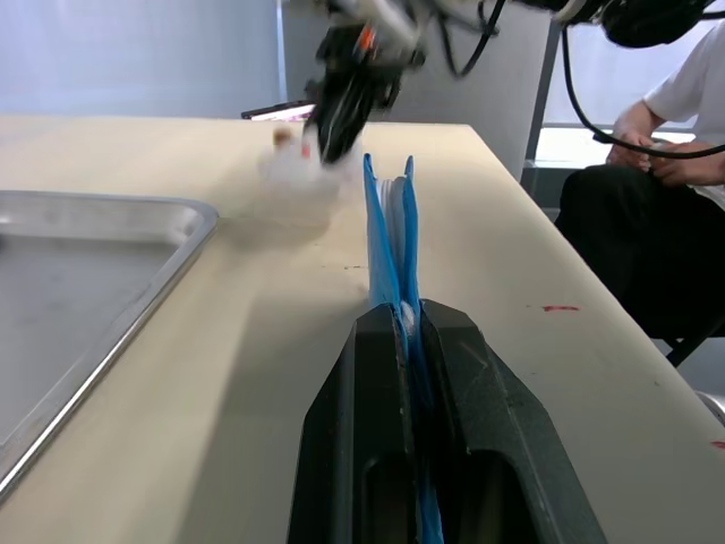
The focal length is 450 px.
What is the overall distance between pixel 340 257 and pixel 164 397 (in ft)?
0.465

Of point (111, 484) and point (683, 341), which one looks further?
point (683, 341)

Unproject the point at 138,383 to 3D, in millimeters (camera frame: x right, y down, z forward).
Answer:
(-97, 48, 191)

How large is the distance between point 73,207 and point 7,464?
0.227m

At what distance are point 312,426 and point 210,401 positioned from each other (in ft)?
0.437

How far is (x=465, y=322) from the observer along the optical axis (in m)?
0.079

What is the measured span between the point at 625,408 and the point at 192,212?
0.915 ft

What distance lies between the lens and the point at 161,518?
0.141 metres

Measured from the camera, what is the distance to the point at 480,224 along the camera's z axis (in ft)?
1.131

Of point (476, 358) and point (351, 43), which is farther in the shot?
point (351, 43)

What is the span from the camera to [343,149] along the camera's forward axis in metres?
0.300

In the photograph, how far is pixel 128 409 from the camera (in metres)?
0.178

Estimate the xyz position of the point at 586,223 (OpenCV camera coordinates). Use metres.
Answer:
(0.438, -0.095, 0.871)

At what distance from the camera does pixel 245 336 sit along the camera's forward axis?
0.221 meters

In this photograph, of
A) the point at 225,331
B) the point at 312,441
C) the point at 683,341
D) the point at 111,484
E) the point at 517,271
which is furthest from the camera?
the point at 683,341

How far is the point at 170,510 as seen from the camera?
14.3cm

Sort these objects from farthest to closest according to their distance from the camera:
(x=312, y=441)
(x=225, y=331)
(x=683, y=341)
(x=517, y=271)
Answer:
(x=683, y=341) > (x=517, y=271) > (x=225, y=331) > (x=312, y=441)

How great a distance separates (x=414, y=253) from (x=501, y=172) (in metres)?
0.393

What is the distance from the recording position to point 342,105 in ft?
0.947

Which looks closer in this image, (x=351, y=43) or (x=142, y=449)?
(x=142, y=449)

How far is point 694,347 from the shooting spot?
34.60 inches

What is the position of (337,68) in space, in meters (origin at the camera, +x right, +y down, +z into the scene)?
(-0.017, -0.133, 0.290)

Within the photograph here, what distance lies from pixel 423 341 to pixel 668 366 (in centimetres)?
18.6
